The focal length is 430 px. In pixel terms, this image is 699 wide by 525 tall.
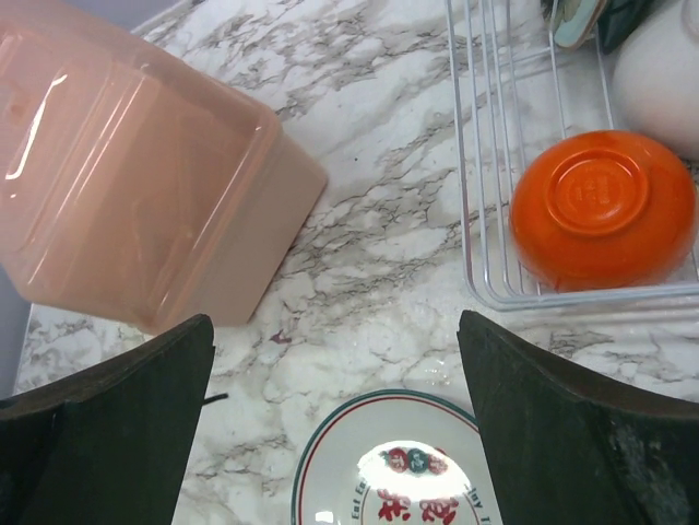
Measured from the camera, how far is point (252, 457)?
417 mm

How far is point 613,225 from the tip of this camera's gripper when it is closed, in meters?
0.174

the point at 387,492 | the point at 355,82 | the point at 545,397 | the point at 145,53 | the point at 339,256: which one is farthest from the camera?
the point at 355,82

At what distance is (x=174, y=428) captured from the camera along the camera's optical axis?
11.3 cm

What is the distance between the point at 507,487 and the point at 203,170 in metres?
0.284

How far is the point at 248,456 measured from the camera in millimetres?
420

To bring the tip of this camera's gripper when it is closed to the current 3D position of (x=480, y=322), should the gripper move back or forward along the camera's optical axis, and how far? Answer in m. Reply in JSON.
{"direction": "back", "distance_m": 0.021}

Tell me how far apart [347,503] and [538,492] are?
12.45 inches

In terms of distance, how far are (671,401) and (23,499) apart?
0.342 feet

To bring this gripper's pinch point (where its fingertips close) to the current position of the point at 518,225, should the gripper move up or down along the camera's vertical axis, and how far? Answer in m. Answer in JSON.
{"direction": "up", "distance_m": 0.045}

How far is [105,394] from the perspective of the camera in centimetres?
8.2

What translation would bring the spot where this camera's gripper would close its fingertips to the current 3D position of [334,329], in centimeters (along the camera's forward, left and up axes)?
(25.3, 1.0, -4.1)

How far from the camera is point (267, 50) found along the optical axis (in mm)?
537

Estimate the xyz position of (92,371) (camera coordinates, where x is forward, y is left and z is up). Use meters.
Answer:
(0.094, 0.058, -0.024)

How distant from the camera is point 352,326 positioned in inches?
15.49

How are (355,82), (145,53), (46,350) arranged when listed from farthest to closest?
(46,350) > (355,82) > (145,53)

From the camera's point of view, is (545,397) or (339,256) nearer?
(545,397)

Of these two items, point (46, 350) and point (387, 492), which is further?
point (46, 350)

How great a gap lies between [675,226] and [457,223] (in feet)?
0.524

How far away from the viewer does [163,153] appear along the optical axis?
0.953 feet

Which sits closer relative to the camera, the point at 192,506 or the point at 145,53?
the point at 145,53

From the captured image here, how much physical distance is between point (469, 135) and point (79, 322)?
58.9cm

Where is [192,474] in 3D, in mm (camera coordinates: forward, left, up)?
(451, 170, -222)

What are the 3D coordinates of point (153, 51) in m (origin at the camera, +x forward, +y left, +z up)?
(0.267, 0.125, 0.134)

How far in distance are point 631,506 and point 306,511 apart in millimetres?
353

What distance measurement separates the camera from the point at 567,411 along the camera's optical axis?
73 millimetres

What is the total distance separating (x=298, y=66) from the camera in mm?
502
